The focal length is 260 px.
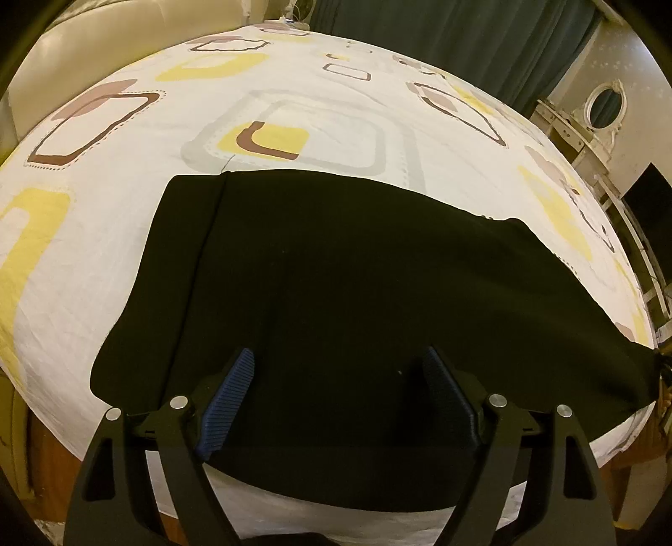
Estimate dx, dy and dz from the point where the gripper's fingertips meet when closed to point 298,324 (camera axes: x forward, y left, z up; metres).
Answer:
(0.003, 0.021, 0.012)

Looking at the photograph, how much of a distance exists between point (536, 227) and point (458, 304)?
0.259 meters

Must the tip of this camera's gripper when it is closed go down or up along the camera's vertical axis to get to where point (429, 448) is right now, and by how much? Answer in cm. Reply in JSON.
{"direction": "down", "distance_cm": 5.9}

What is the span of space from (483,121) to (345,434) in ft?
2.521

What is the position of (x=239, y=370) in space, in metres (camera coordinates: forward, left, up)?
(0.100, 0.043, -0.038)

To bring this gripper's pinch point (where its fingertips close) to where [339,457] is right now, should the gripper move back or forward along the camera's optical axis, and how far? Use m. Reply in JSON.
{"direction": "back", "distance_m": 0.024}

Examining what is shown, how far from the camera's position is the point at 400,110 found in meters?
0.360

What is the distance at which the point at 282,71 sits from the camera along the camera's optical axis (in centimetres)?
37.1

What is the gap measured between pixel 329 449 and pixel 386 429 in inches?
1.22

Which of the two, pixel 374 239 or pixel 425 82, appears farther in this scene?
pixel 425 82

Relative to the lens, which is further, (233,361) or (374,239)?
(374,239)

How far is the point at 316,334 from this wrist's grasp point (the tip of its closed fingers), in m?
0.013

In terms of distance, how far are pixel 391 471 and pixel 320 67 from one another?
0.661 m

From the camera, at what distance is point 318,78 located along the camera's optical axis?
37.5 cm

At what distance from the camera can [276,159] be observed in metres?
0.216

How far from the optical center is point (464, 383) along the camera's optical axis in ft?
0.280

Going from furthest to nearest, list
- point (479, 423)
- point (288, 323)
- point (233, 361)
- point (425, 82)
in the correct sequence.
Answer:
point (425, 82) > point (288, 323) > point (233, 361) > point (479, 423)

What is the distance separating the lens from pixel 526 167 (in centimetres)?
42.8

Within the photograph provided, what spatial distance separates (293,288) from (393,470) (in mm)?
114

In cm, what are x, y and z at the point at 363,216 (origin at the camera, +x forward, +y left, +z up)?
(16.7, -1.7, 4.3)

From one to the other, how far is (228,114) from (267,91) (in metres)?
0.104

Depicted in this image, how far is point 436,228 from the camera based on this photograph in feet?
0.598

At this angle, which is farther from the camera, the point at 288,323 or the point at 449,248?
the point at 449,248

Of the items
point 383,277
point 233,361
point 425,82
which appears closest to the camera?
point 233,361

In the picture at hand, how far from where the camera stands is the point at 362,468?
105 mm

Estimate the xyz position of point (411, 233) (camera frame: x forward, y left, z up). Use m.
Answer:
(0.174, -0.051, 0.033)

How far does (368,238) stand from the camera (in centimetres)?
16.2
